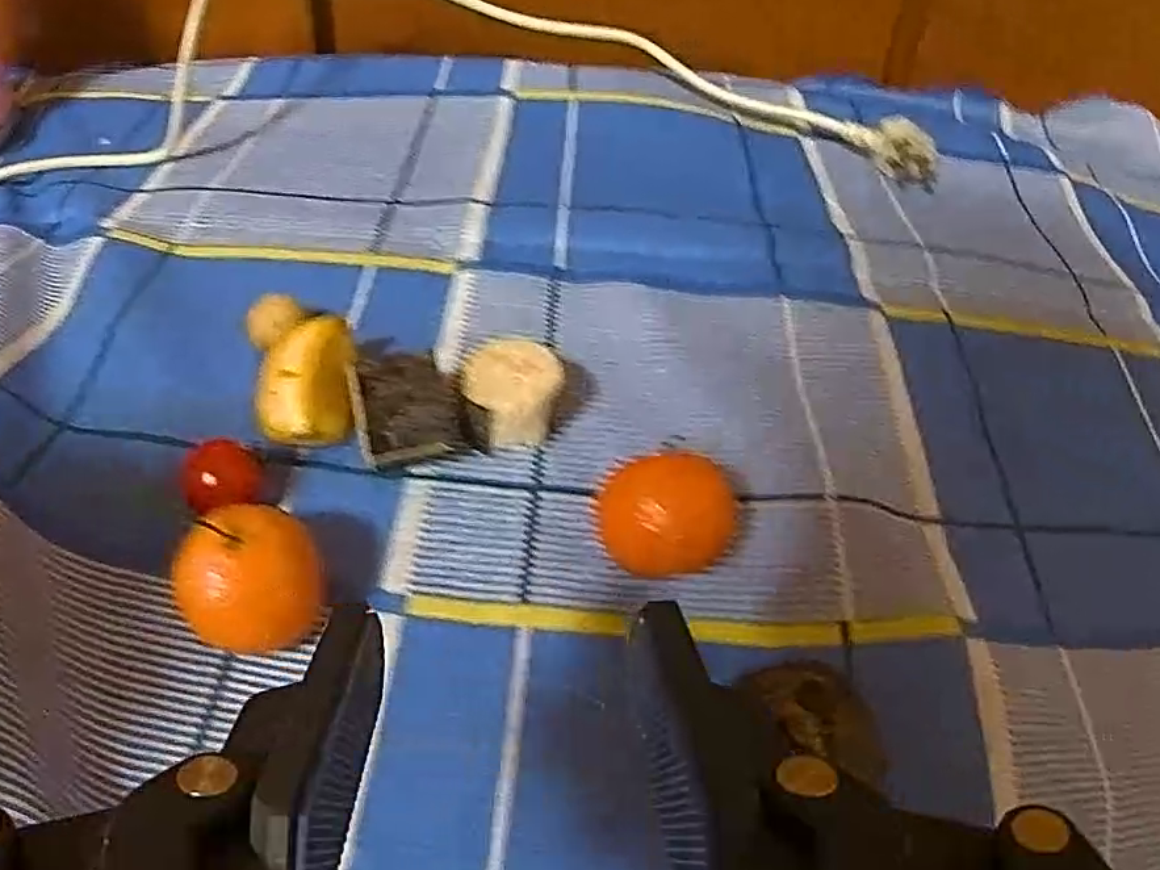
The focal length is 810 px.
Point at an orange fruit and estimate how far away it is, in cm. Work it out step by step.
Location: (664, 511)
Endpoints: (597, 523), (738, 503)
Apparent size = √((738 - 597)² + (523 - 503)²) = 142 px
Real size ≈ 3.8 cm
Depth = focal length × real size / apparent size = 810 × 3.8 / 142 = 21.7 cm
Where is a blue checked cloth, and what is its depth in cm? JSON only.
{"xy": [1146, 547], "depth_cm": 22.4}
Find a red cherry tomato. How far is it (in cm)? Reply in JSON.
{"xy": [218, 471], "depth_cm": 22.8}
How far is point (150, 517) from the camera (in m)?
0.237
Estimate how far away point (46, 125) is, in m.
0.422
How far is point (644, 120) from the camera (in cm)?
40.6
